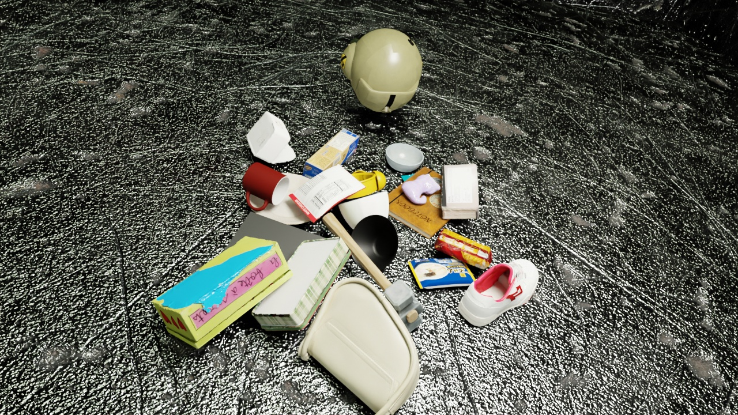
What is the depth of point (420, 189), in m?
1.330
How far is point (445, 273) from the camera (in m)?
1.146
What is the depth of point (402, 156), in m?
1.442
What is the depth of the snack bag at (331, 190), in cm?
121.6
